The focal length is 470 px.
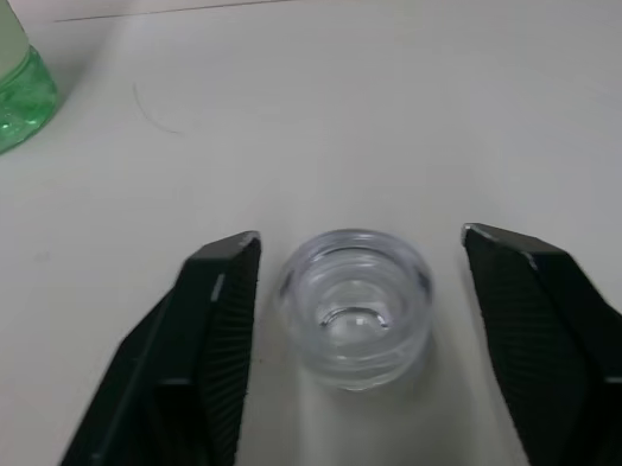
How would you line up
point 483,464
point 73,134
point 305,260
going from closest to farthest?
point 483,464
point 305,260
point 73,134

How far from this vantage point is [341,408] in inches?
3.80

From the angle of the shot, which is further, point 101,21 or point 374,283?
point 101,21

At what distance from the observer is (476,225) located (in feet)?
0.352

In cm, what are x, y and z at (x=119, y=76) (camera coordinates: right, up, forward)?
(-8.2, 6.7, 19.6)

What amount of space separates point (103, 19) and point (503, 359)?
0.243 metres

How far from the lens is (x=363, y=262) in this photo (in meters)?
0.107

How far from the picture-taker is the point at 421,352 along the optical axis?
0.328ft

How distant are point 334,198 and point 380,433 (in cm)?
6.4

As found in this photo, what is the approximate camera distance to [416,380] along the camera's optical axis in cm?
9.8

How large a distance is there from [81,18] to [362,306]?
225 mm

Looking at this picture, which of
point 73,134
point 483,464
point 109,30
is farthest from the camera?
point 109,30

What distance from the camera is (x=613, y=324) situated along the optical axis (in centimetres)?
6.5

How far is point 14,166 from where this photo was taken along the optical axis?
166mm

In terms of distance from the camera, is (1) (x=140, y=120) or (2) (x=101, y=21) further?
(2) (x=101, y=21)

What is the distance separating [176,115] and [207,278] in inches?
4.55

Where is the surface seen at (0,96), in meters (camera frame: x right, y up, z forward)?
(-0.105, 0.046, 0.156)

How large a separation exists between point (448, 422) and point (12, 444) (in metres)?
0.089

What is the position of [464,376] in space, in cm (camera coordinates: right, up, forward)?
(3.1, -2.9, 9.6)

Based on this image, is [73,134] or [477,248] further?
[73,134]

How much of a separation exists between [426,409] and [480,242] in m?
0.036

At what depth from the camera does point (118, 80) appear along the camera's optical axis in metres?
0.194

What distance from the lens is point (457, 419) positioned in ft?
0.302
